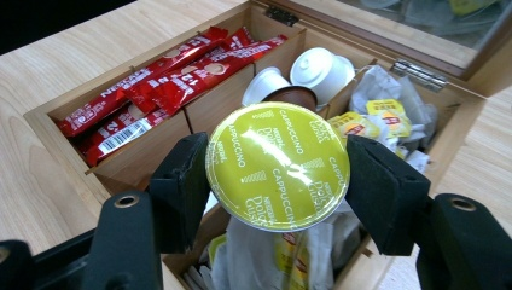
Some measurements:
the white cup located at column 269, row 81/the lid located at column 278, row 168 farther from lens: the white cup
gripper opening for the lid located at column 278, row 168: 4.6 centimeters
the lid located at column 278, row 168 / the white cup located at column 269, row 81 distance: 14.5 centimeters
